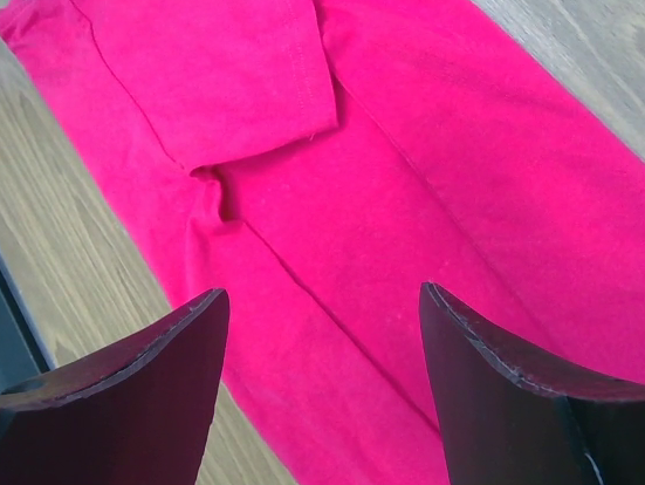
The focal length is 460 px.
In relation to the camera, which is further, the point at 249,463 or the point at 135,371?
the point at 249,463

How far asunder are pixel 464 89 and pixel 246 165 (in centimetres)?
14.2

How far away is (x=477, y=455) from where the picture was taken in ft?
0.29

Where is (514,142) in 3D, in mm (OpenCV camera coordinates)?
(99, -51, 233)

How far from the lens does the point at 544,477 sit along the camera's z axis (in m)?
0.06

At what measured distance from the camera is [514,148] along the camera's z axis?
233 millimetres

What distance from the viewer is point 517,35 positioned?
0.24 meters

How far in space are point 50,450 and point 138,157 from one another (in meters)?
0.31

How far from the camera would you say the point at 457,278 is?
25.2 centimetres

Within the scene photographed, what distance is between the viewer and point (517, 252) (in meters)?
0.24

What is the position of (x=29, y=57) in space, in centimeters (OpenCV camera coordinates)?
(-24.3, -15.4, 38.6)

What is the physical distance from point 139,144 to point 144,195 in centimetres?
3.7

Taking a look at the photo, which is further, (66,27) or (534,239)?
(66,27)

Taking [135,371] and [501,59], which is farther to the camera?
[501,59]

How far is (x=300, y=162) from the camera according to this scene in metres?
0.29

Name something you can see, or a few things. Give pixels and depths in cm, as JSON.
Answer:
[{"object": "t-shirt", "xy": [430, 161], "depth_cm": 25.3}]

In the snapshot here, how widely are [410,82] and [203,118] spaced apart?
0.14 m

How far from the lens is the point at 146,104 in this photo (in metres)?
0.33
